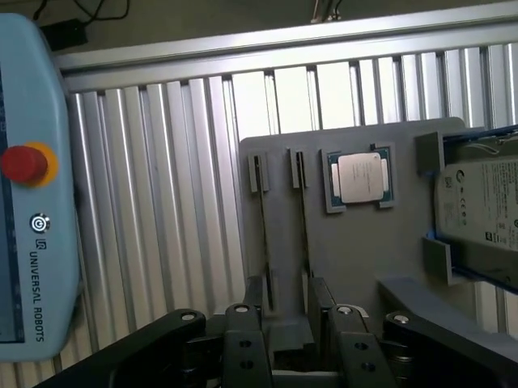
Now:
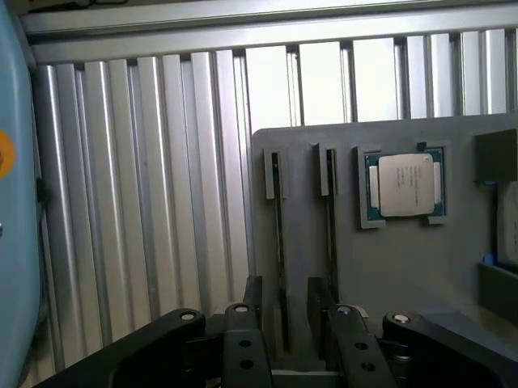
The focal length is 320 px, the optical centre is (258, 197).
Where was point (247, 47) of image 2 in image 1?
[233, 73]
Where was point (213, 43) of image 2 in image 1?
[206, 71]
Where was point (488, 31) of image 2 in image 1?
[423, 54]
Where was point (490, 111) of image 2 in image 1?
[427, 117]
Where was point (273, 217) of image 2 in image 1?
[258, 207]
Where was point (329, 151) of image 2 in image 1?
[297, 153]
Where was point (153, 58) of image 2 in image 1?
[159, 85]
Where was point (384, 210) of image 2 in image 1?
[344, 198]
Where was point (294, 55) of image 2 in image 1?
[271, 77]
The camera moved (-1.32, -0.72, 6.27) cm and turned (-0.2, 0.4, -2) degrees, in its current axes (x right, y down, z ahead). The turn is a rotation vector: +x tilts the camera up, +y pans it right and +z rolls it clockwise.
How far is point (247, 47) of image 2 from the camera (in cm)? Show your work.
Same point in image 1: (233, 73)
Lens distortion: small
Without the rotation = (233, 73) rotated by (0.2, -0.4, 2) degrees = (235, 71)
Parallax in y = 71 - 47 = 24 px
Pixels from centre = 71 - 197 = -126 px
Depth = (focal length × move down - pixels from centre × move ahead) / parallax = (320 × (-0.72) - (-126) × 6.27) / 24 = (-230.4 - (-790.02)) / 24 = 559.62 / 24 = 23.3 cm
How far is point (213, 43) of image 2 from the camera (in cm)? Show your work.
Same point in image 1: (206, 71)
Lens distortion: small
Without the rotation = (206, 71) rotated by (0.2, -0.4, 2) degrees = (208, 68)
Parallax in y = 68 - 43 = 25 px
Pixels from centre = 68 - 197 = -129 px
Depth = (focal length × move down - pixels from centre × move ahead) / parallax = (320 × (-0.72) - (-129) × 6.27) / 25 = (-230.4 - (-808.83)) / 25 = 578.43 / 25 = 23.1 cm
